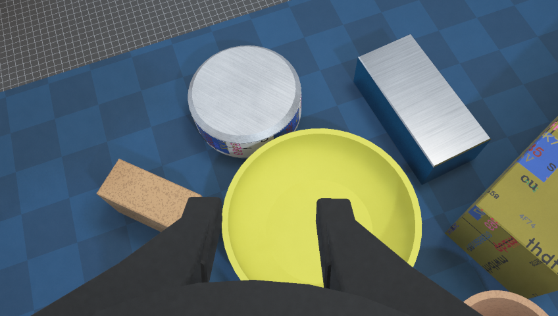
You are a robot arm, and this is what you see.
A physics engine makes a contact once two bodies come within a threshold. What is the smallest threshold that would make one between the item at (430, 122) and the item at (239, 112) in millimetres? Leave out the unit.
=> 47
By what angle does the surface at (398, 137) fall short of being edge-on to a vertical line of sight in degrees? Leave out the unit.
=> 0
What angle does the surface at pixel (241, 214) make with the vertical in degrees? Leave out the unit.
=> 40
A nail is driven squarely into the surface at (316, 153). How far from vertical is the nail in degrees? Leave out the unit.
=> 49
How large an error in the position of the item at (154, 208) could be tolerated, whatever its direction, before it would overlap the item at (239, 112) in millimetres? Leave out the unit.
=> 45
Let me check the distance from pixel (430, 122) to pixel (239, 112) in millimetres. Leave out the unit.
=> 135
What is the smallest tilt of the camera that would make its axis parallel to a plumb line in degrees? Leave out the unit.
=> 24
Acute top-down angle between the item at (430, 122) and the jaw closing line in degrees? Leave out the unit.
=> 64
